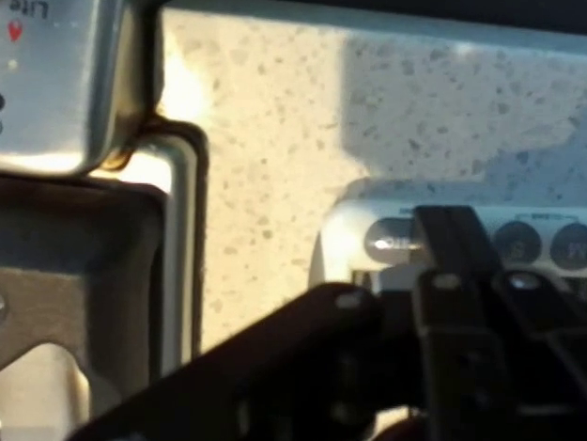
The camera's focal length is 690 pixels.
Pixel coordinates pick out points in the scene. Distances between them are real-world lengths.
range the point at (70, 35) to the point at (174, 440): 9.8 cm.
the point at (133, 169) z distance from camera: 17.3 cm.
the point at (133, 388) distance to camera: 17.9 cm.
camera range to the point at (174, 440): 9.0 cm.
